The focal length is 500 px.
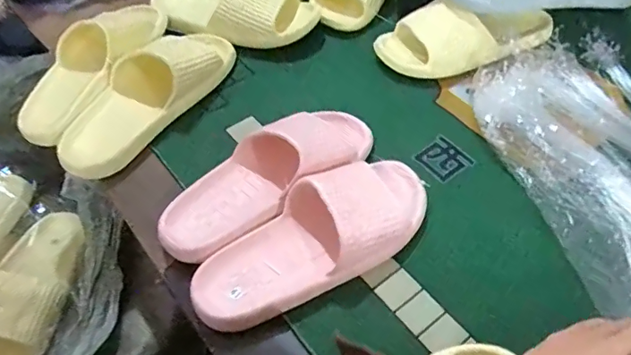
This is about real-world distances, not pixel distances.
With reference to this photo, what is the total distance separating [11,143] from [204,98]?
0.333 metres

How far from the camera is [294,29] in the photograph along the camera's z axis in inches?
29.03

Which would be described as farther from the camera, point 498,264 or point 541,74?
point 541,74

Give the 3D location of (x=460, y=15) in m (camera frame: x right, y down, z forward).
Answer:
(0.198, -0.219, 0.673)

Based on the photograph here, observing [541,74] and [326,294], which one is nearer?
[326,294]

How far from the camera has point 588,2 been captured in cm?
68.2

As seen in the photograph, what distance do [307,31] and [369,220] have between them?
0.370m

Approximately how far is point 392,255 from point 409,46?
324mm

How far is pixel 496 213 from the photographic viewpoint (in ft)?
1.716

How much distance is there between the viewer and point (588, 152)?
56.1 centimetres

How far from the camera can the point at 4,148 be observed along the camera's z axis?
0.791m

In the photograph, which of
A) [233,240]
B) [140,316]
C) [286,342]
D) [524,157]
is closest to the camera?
[286,342]

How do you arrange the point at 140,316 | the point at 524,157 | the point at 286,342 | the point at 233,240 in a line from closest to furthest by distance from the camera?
the point at 286,342
the point at 233,240
the point at 524,157
the point at 140,316

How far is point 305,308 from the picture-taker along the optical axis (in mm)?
472

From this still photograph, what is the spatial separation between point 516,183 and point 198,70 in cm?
40.8

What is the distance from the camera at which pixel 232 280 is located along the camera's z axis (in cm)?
48.5

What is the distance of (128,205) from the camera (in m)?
0.634

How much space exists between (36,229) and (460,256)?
59.3 cm

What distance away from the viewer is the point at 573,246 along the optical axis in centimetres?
50.1

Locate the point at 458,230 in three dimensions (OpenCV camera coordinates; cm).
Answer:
(15.1, 5.6, 51.5)

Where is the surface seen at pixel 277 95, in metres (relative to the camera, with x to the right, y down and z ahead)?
(-0.049, -0.112, 0.693)

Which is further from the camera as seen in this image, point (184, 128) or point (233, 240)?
point (184, 128)

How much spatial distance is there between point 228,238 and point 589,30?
62.0 cm
